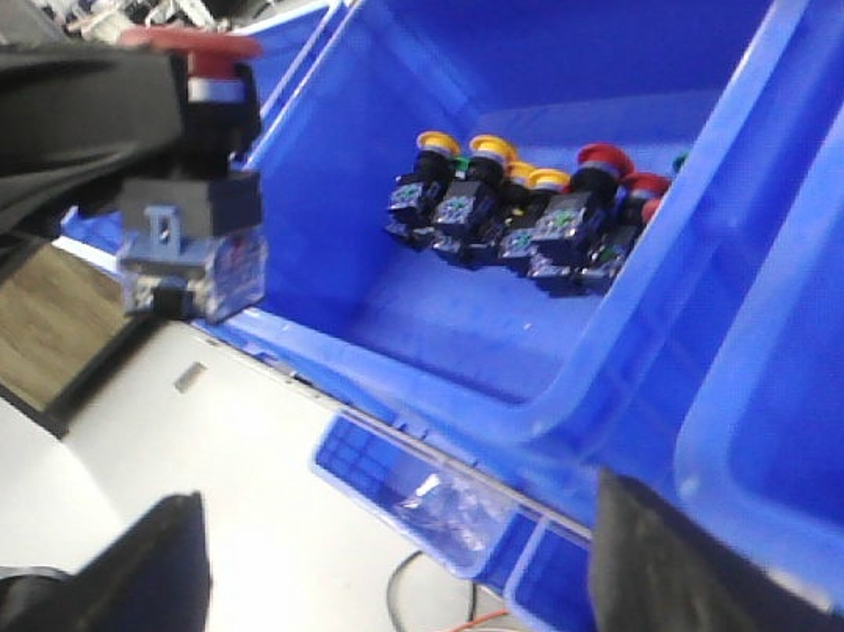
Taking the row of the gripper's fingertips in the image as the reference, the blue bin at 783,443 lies above it.
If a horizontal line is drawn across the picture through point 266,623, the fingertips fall above it.
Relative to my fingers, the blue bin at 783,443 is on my right.
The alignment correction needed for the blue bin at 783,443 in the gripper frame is 12 cm to the right and 5 cm down.
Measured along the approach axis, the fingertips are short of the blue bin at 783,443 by 12 cm.
